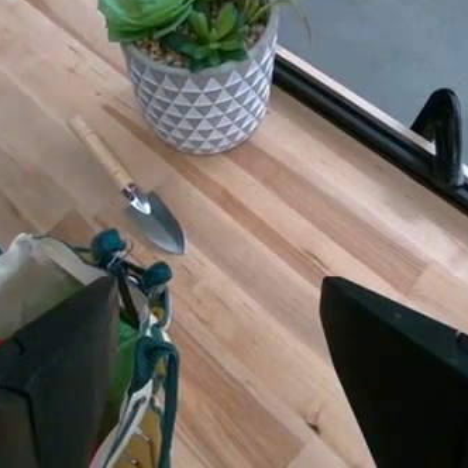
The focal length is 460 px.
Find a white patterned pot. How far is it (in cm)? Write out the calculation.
Pixel: (202, 107)
Endpoints: (139, 106), (271, 74)
Apparent size = sqrt((271 - 139)**2 + (106 - 74)**2) = 136 px
Real size ~ 11.8 cm
Depth = focal length * real size / apparent size = 460 * 11.8 / 136 = 39.9 cm
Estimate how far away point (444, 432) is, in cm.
6.5
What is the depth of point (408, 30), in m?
1.513
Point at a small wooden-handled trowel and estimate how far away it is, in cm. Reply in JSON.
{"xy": [155, 220], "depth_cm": 42.7}
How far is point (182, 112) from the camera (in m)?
0.379
